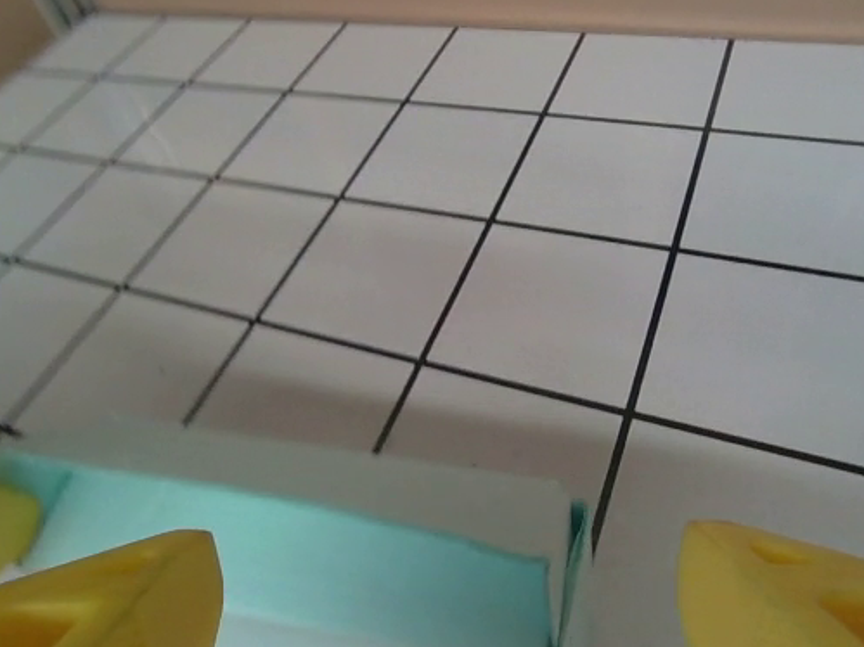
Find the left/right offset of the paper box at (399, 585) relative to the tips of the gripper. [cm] 0.9 cm to the left.
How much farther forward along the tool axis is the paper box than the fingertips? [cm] 4.1 cm.
